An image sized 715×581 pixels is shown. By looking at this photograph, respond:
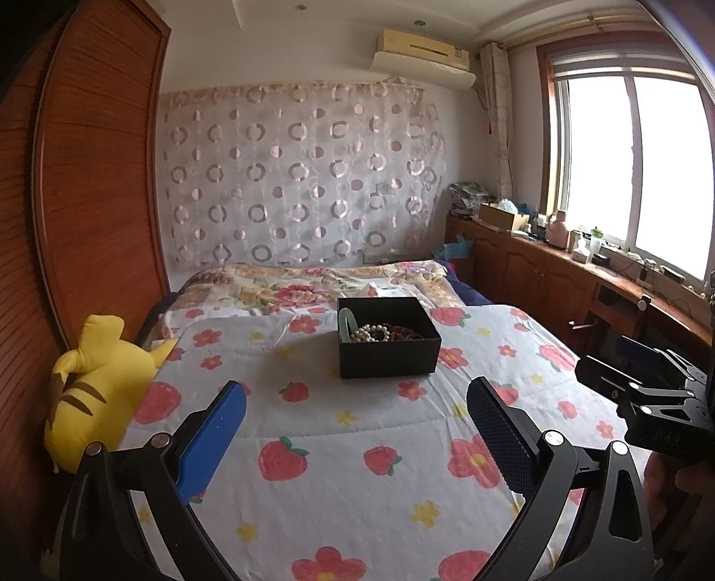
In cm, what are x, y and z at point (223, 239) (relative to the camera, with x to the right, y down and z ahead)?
(-105.5, -50.9, 194.9)

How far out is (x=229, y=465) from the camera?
8.43 inches

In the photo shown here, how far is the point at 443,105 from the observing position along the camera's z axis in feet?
5.996

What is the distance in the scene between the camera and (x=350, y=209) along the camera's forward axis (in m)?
2.092

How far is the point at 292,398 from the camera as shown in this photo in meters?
0.309

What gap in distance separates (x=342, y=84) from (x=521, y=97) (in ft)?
4.806

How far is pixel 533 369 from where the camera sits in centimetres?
35.6

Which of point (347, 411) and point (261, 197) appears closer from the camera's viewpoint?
point (347, 411)

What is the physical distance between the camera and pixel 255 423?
269mm

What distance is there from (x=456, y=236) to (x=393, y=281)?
109.2 cm

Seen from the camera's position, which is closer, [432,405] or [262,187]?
[432,405]

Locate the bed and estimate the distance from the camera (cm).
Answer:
(358, 447), 25.1 cm

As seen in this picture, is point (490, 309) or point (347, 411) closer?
point (347, 411)

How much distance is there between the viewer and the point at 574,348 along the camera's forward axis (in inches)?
36.31

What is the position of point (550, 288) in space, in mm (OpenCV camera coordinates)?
(1101, -92, 1283)

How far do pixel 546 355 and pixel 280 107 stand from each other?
2.179 metres

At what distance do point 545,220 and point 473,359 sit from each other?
5.895 feet

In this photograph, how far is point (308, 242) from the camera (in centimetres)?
213.5
